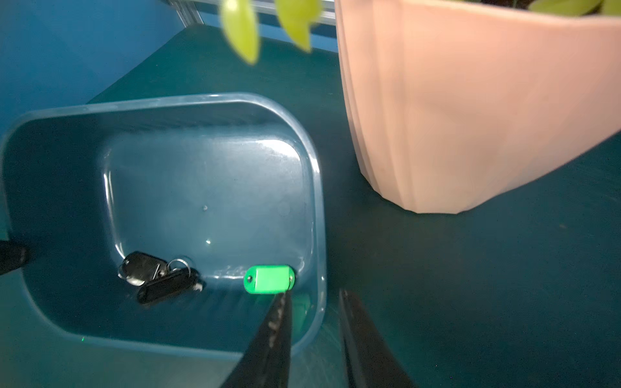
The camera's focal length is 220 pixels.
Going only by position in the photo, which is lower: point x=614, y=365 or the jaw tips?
Point x=614, y=365 is lower in the photo.

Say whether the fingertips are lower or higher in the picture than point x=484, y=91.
In the picture, the fingertips appear lower than point x=484, y=91.

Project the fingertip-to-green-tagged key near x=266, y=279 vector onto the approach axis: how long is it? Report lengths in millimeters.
The remaining forward travel before the fingers are even with the green-tagged key near x=266, y=279 is 78 millimeters.

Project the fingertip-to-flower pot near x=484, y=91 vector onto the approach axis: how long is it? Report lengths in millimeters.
The remaining forward travel before the fingers are even with the flower pot near x=484, y=91 is 41 millimeters.

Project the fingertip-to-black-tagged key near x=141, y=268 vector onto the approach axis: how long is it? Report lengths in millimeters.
The remaining forward travel before the fingers are even with the black-tagged key near x=141, y=268 is 93 millimeters.

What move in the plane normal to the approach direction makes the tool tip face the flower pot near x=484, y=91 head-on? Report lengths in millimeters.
The planar move that aligns the end effector with the flower pot near x=484, y=91 is 71 millimeters right and 81 millimeters up.

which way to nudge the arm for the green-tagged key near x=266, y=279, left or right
Aligning the TCP with the green-tagged key near x=266, y=279 requires a shift to the left.

